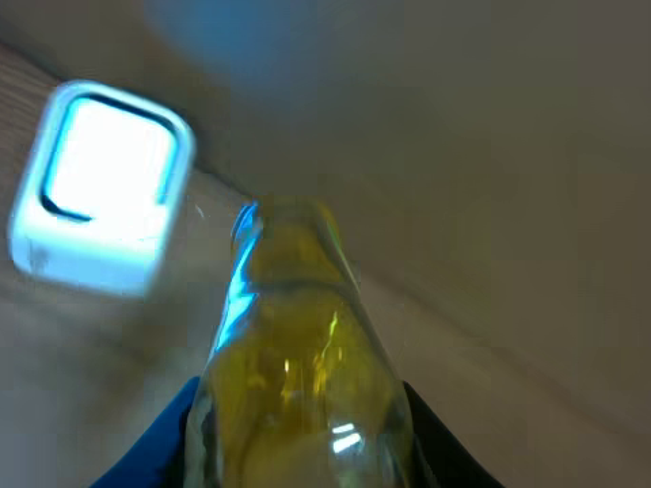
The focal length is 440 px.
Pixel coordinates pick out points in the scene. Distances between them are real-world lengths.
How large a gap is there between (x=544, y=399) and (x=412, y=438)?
500 millimetres

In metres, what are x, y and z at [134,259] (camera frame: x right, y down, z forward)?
(-0.127, 0.010, 0.288)

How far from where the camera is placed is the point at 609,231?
0.288 m

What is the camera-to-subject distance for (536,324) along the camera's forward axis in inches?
16.06

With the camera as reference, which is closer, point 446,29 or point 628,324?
point 446,29

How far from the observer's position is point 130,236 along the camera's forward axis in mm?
281

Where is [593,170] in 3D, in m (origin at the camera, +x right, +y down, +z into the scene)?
(0.154, -0.043, 0.255)

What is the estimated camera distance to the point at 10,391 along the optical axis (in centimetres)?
27.7

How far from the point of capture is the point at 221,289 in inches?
14.30

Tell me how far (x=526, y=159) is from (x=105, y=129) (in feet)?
0.866

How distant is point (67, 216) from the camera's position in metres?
0.264

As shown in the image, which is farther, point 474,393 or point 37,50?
point 474,393

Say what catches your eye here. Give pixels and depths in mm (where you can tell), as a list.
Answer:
- scanner (101,190): 274 mm
- yellowish bottle (289,338)

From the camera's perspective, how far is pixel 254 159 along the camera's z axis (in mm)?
365

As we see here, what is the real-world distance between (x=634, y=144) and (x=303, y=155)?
20.9cm

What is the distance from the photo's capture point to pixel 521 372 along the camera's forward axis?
1.601ft

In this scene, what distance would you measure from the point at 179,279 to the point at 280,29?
203 mm

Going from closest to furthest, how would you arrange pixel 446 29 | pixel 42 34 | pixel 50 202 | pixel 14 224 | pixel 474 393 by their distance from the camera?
pixel 446 29, pixel 50 202, pixel 14 224, pixel 42 34, pixel 474 393
